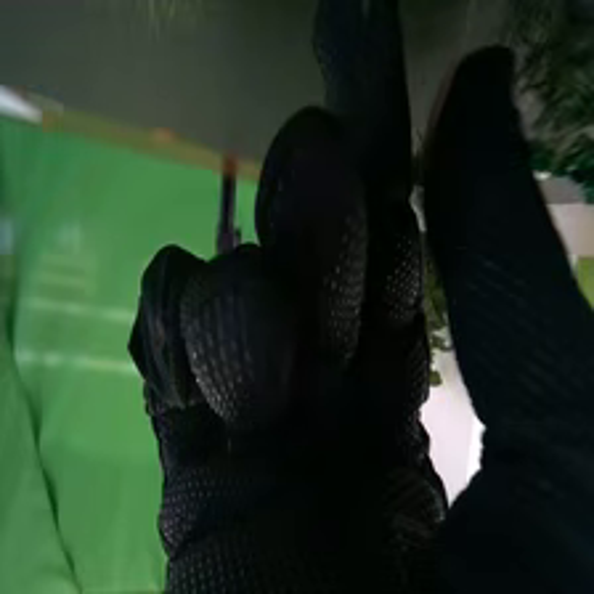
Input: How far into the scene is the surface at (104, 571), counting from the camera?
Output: 1117 millimeters
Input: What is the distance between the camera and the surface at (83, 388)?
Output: 1090 millimeters
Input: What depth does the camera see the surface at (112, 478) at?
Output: 1103 millimeters
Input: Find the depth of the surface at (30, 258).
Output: 1090 millimeters
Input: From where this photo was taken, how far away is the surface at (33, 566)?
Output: 1029 millimeters
